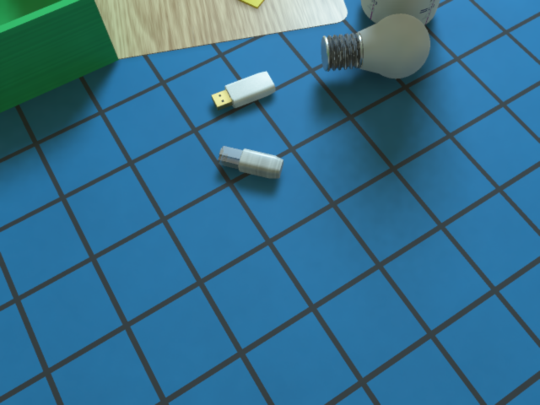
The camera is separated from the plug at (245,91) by 37.0 cm.
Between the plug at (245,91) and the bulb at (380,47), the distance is 10.0 cm.
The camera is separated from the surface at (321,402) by 28.8 cm.
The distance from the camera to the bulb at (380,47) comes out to 35.3 cm.
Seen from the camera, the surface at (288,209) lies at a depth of 34.0 cm.
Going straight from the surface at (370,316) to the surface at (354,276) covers 2.7 cm.
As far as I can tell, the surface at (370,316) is 30.8 cm from the camera.
